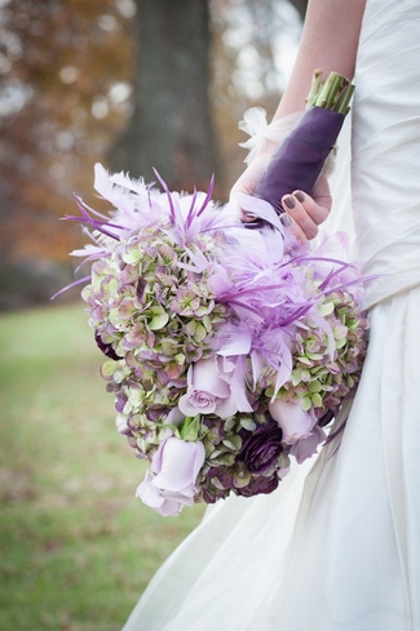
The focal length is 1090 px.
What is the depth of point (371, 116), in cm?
100.5
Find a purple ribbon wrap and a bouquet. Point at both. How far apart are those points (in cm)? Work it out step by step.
Purple ribbon wrap: pixel (300, 156), depth: about 99.3 cm
Bouquet: pixel (217, 338), depth: about 93.8 cm
Offset across the image: about 18.1 cm
Depth offset = 99.3 - 93.8 = 5.5 cm
Distance = sqrt(offset across the image^2 + depth offset^2) = sqrt(18.1^2 + 5.5^2) = 18.9 cm
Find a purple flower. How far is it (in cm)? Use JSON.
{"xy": [172, 476], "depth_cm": 93.9}
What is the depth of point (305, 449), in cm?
98.3
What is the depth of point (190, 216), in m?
0.95
